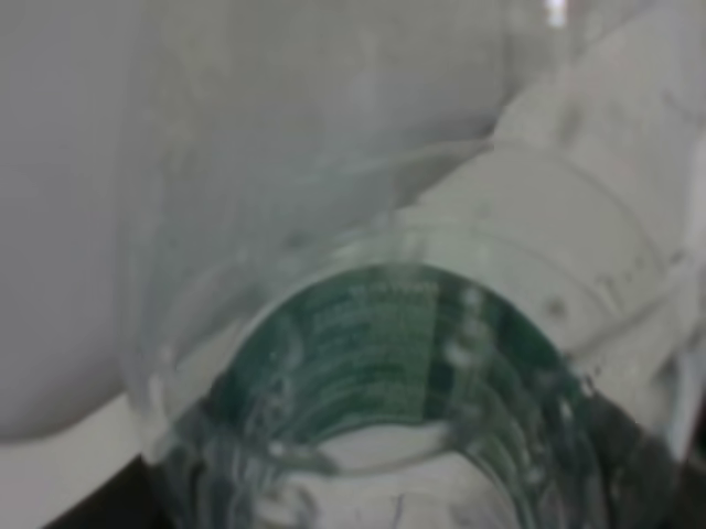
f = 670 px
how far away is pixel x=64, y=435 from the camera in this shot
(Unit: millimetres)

364 millimetres.

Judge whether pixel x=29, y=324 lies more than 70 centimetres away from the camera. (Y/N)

N.

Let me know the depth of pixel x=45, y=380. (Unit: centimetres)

40.1 centimetres.

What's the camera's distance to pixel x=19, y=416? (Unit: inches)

15.2 inches.

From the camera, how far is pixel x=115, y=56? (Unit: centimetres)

34.3 centimetres.

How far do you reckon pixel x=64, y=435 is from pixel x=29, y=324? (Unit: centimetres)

7.3 centimetres.

